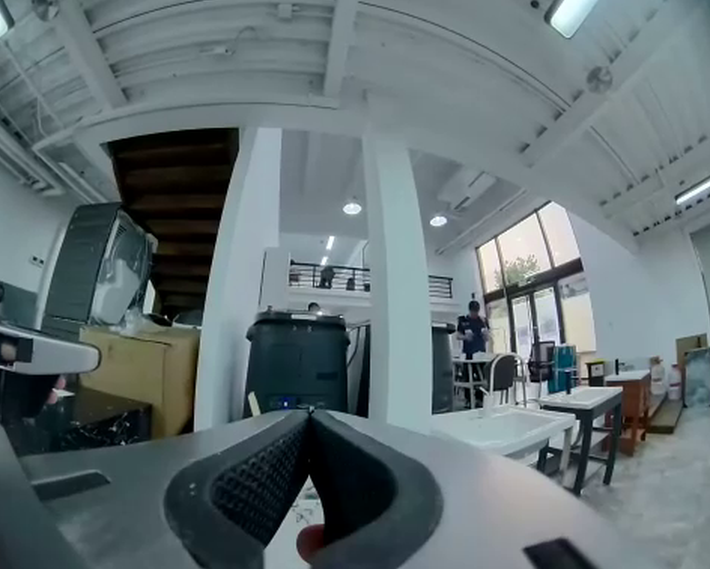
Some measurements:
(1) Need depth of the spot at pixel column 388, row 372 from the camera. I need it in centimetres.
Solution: 91.1 centimetres.
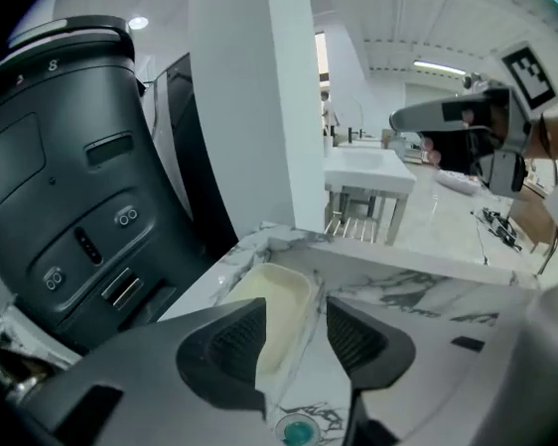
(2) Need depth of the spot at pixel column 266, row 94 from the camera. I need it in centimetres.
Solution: 20.0 centimetres.
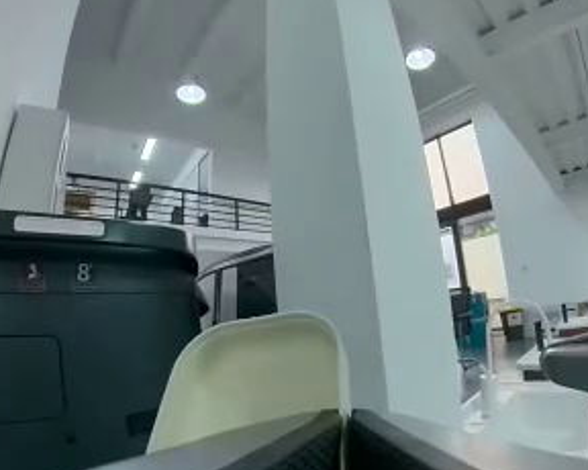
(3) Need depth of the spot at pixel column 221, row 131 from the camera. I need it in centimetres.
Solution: 600.9 centimetres.
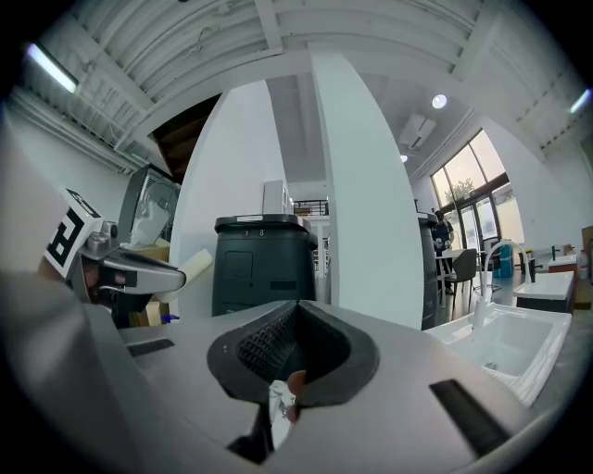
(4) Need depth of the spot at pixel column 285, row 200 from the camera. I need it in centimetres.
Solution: 213.2 centimetres.
